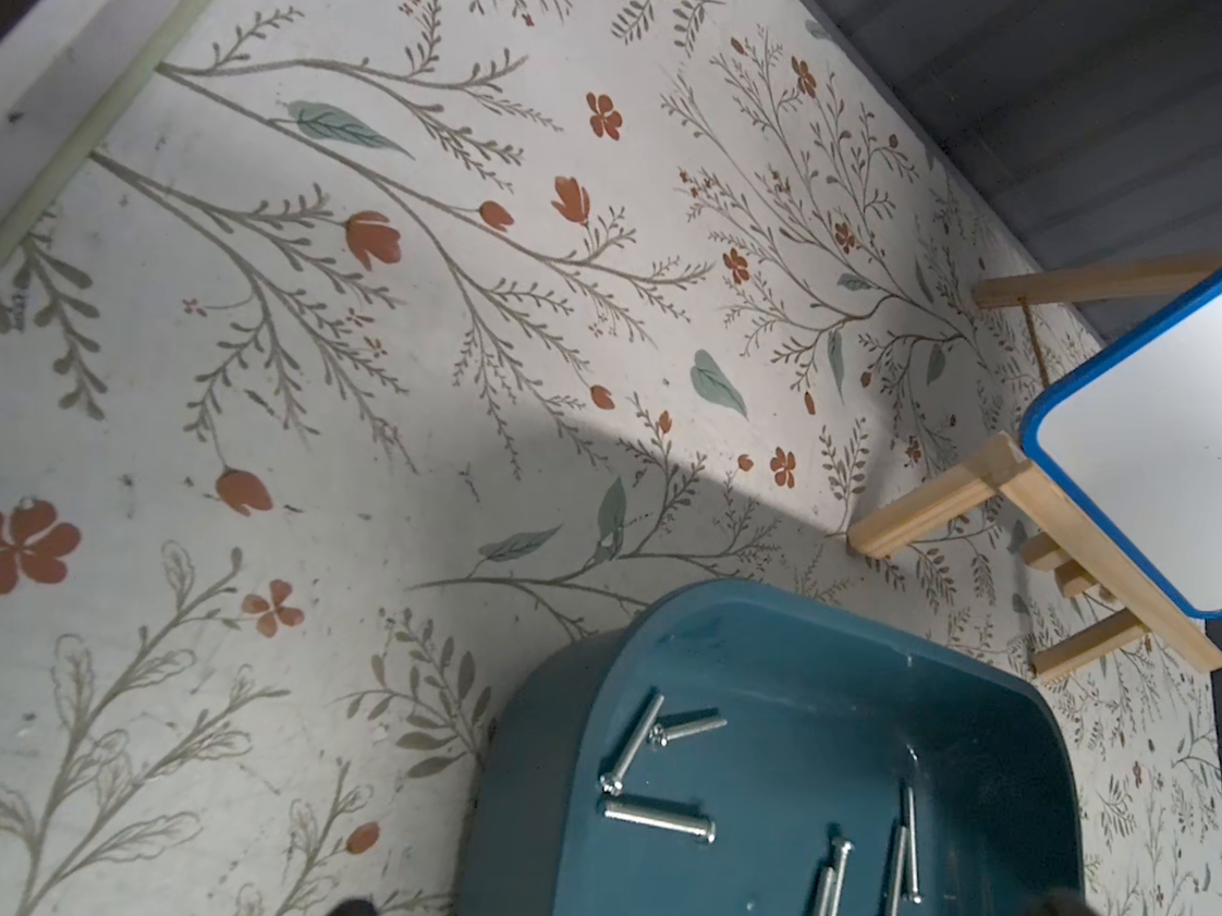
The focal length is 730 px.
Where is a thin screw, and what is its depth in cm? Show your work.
Pixel: (637, 739)
Endpoints: (607, 793), (658, 692)
Size in pixels = sqrt((658 - 607)^2 + (793 - 692)^2) = 113 px
Real size: about 3.2 cm
Depth = focal length * real size / size in pixels = 730 * 3.2 / 113 = 20.7 cm
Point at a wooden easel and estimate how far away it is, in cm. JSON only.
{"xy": [1065, 525], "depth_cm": 28.0}
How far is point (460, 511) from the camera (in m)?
0.201
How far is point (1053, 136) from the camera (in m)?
0.476
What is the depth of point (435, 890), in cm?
18.2
